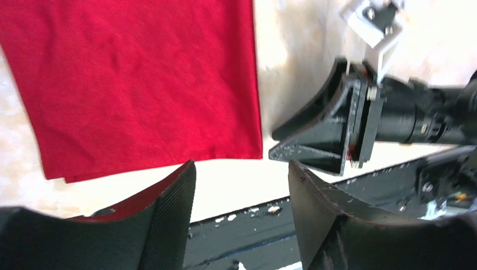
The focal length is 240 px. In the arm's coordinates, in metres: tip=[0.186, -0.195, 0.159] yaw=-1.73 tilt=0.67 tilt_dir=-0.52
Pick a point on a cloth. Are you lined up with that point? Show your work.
Cloth: at (134, 68)
Where the gripper would land if lowered vertically: (208, 121)
Gap right in the image ≈ -0.075 m
Gap up in the image ≈ 0.059 m
Image right, in the arm's axes = (cos(yaw), sin(yaw)) = (cos(-1.73), sin(-1.73)) = (-0.159, -0.987)
Image up, in the arm's axes = (-sin(yaw), cos(yaw)) = (0.987, -0.159)
Move = gap right * image right + gap up * image up = -0.075 * (-0.159, -0.987) + 0.059 * (0.987, -0.159) = (0.070, 0.065) m
New position = tip + move = (0.186, -0.195) + (0.070, 0.065) = (0.256, -0.130) m
Length of the move = sqrt(0.070^2 + 0.065^2) = 0.096 m
Lined up (within 0.02 m)? 0.096 >= 0.02, so no
